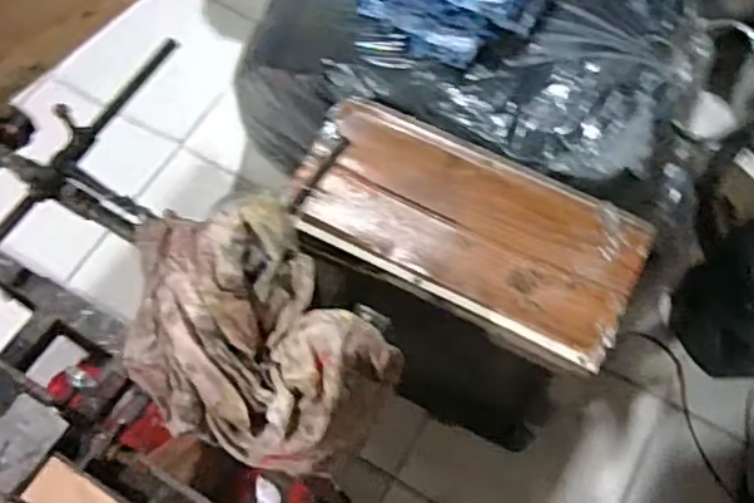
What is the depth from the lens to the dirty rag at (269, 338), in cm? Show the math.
Edge pixels: (147, 223), (342, 466)
Real size across the line of sight ≈ 29.1 cm
Size in pixels = sqrt((342 - 147)^2 + (466 - 223)^2) = 312 px
Focal length ≈ 720 px
Depth = focal length * real size / size in pixels = 720 * 29.1 / 312 = 67.2 cm
